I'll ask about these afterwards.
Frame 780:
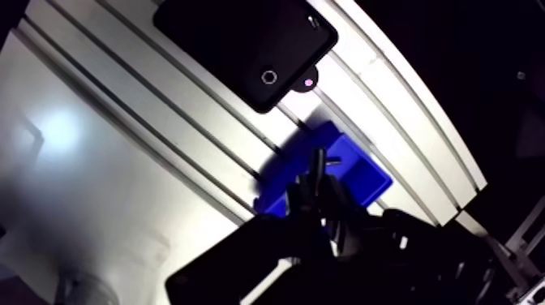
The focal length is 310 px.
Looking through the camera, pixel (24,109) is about 0.405 m away.
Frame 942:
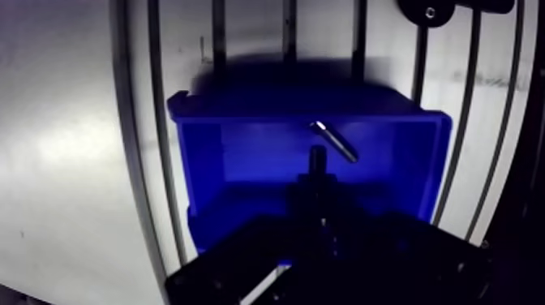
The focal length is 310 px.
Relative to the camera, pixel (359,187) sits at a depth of 0.246 m.
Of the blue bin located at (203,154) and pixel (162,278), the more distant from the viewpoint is pixel (162,278).
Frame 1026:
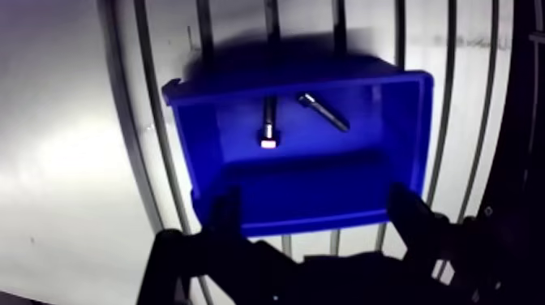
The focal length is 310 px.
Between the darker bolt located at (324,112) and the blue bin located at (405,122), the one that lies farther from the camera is the darker bolt.
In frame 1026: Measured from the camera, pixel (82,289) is 0.348 m away.
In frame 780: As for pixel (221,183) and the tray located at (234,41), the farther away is pixel (221,183).
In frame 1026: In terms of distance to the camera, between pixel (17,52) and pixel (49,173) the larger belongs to pixel (49,173).
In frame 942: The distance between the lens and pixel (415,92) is 0.222 m.
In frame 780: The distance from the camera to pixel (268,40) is 0.380 m.
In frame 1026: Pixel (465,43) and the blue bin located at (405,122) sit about 0.107 m from each other.
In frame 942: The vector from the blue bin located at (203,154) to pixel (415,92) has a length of 0.171 m.
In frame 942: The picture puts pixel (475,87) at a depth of 0.207 m.
